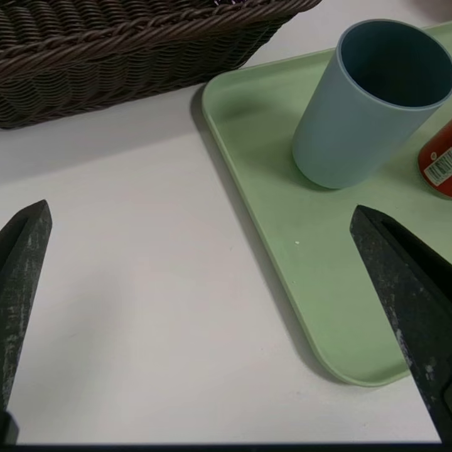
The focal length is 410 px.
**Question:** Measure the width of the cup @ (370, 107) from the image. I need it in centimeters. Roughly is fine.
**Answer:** 7

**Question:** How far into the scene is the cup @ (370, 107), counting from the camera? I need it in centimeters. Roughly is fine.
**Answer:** 23

